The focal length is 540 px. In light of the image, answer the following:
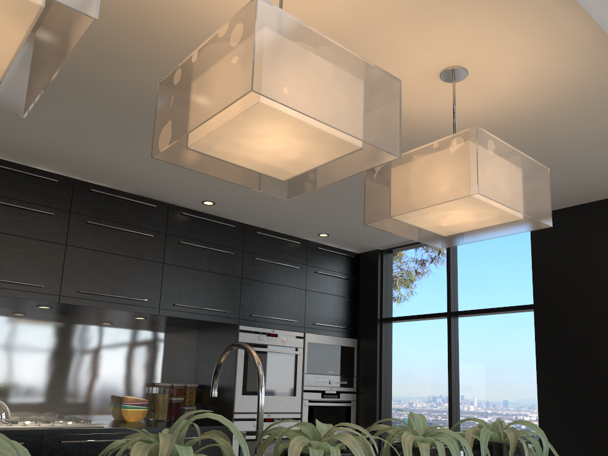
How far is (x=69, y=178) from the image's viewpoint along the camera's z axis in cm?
382

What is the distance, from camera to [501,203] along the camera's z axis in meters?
1.99

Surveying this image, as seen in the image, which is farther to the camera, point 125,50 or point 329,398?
point 329,398

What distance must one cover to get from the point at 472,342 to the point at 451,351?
19 cm

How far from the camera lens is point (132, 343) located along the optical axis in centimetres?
453

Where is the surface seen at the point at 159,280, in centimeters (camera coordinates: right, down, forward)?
(-109, 40, 408)

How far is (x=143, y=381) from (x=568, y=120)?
3.70m

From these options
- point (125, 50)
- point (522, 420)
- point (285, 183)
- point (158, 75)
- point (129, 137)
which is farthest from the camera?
point (129, 137)

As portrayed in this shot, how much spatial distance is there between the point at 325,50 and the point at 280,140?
0.92 feet

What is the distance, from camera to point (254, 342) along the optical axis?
14.8ft

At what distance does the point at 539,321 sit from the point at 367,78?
3058 millimetres

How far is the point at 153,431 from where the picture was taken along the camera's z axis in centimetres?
379

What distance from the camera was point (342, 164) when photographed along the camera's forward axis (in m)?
1.84

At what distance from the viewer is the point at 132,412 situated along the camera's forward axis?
420 centimetres

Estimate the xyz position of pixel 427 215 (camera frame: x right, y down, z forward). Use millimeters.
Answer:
(507, -49, 2244)

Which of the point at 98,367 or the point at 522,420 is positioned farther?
the point at 98,367

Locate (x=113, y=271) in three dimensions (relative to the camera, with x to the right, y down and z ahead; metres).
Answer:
(-1.36, 0.31, 3.86)

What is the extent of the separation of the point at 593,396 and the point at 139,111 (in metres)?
3.38

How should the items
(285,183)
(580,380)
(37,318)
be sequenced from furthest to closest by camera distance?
(37,318)
(580,380)
(285,183)

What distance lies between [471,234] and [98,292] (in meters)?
2.57

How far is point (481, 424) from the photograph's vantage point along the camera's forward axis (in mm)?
1740

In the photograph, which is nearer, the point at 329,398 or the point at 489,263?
the point at 489,263

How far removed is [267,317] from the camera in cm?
463
